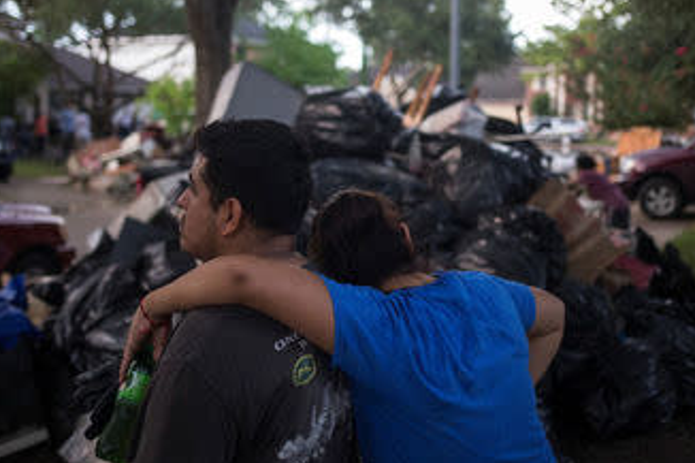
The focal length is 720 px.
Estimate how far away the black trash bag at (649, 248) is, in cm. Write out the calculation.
Edge pixels: (645, 230), (649, 264)
Actual size ≈ 32.4 cm
Size in the image = √((649 - 645)² + (264 - 230)²) = 34 px
Depth = focal length · actual size / size in the image = 720 · 32.4 / 34 = 686.1 cm
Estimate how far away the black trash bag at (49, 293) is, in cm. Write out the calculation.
Edge pixels: (28, 290), (66, 291)
Actual size ≈ 28.1 cm
Size in the image = √((66 - 28)² + (291 - 290)²) = 38 px
Depth = focal length · actual size / size in the image = 720 · 28.1 / 38 = 532.4 cm
